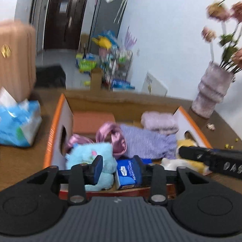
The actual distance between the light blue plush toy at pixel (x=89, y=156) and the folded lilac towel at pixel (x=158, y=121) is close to 223 millimeters.
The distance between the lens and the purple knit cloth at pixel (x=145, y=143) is 286 millimeters.
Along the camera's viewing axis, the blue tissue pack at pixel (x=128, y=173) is 221 millimeters out.
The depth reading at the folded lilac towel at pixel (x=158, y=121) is 358 millimeters.
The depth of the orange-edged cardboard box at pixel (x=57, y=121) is 232 millimeters.
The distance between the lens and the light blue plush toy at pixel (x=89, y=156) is 196 millimeters.
